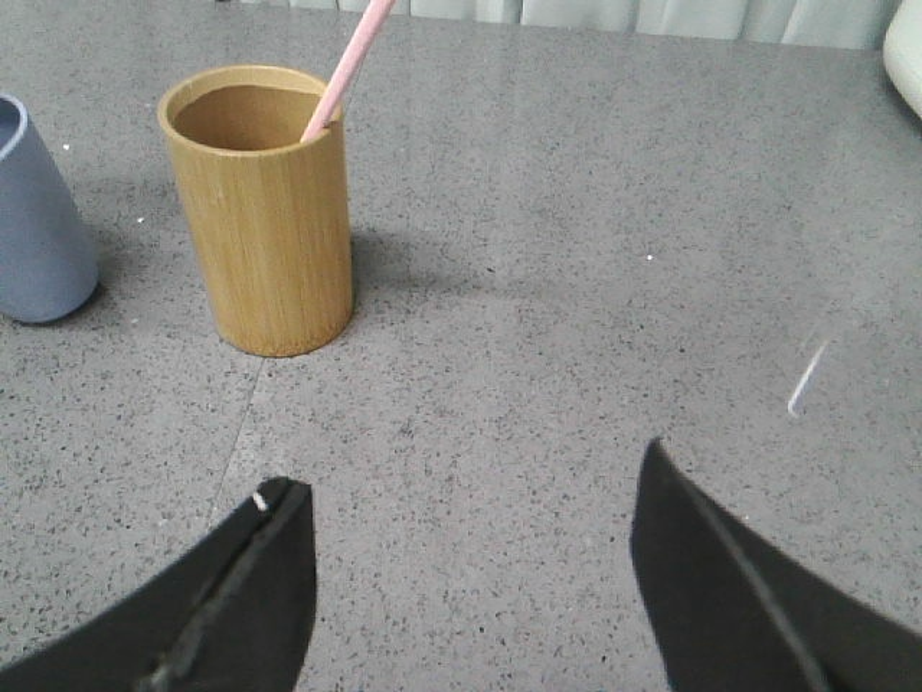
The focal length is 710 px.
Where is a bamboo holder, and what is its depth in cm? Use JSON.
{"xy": [267, 218], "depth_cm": 32.6}
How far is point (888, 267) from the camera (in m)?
0.475
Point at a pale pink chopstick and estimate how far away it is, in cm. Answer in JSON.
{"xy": [346, 67], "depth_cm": 29.5}
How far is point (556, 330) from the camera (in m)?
0.422
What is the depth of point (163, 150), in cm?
53.0
